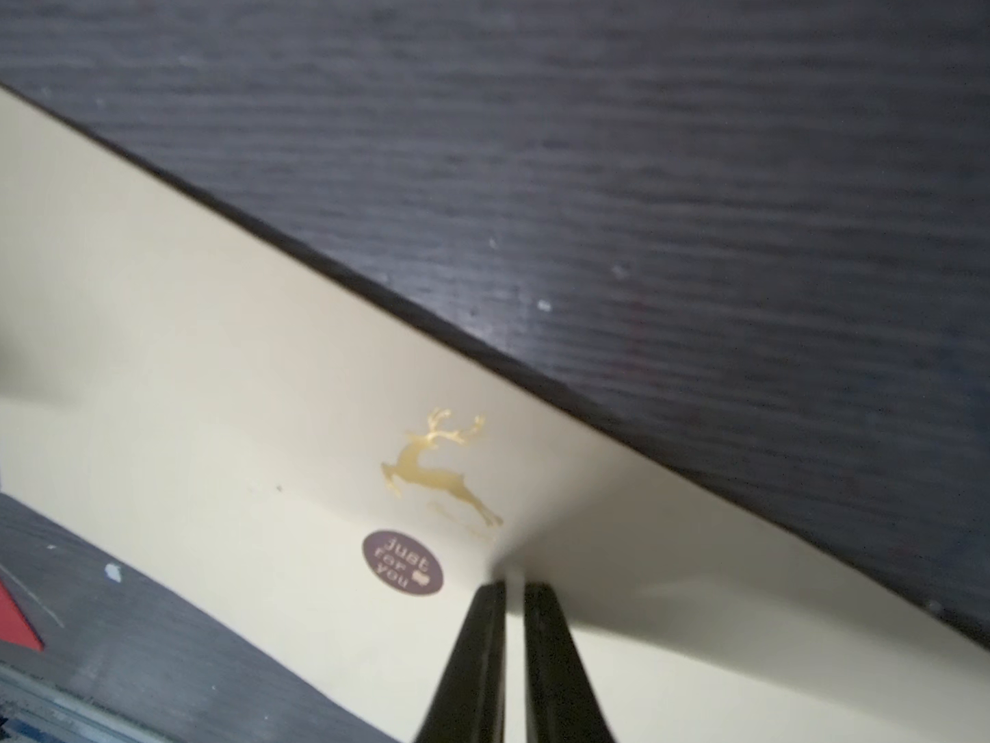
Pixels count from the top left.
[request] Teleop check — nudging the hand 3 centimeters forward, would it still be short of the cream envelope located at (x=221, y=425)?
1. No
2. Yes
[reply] 1
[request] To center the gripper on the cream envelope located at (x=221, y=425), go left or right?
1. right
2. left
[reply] 2
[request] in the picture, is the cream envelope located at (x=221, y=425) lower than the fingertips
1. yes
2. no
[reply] 2
